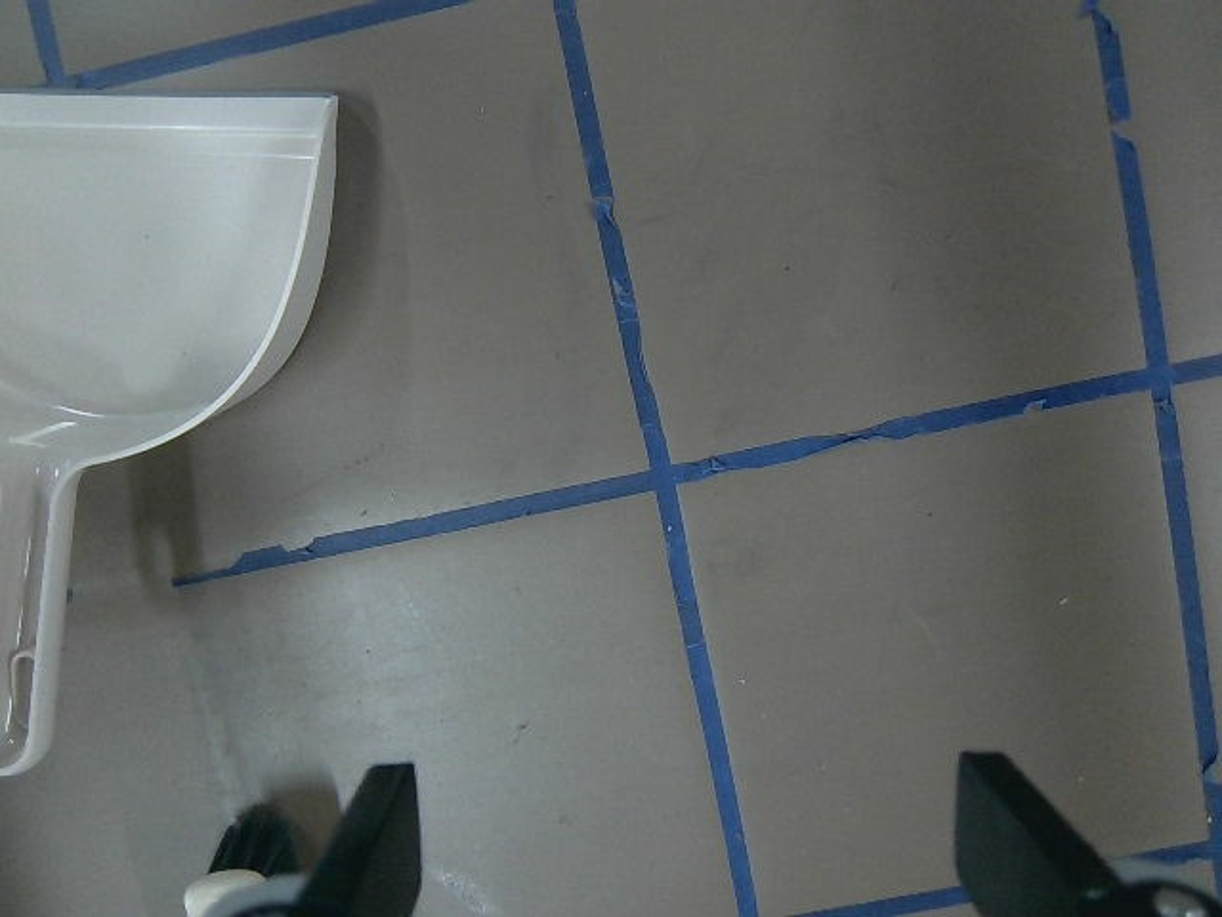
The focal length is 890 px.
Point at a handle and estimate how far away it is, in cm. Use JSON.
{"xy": [35, 486], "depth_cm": 38.2}
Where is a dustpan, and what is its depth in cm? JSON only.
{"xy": [167, 218], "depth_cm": 42.2}
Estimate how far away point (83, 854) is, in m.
0.464
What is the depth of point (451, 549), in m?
0.438
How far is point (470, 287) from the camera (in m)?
0.423
